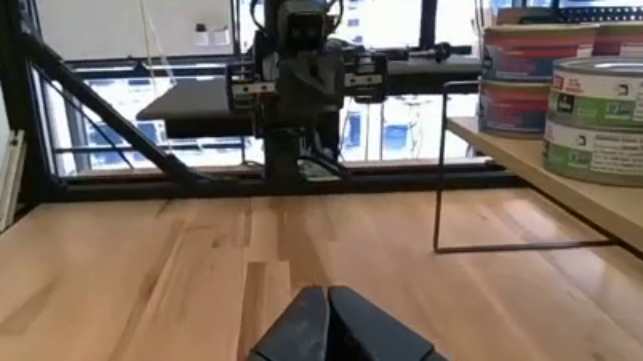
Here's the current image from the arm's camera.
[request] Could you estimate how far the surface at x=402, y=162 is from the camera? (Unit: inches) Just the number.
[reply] 31.7
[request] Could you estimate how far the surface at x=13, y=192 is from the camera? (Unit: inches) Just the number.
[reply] 26.1
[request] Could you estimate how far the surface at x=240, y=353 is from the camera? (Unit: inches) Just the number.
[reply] 15.0
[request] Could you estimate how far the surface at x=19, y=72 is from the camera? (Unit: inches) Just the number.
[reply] 27.0
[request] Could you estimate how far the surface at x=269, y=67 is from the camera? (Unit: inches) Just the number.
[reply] 23.0
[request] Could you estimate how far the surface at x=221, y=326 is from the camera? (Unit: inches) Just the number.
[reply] 16.4
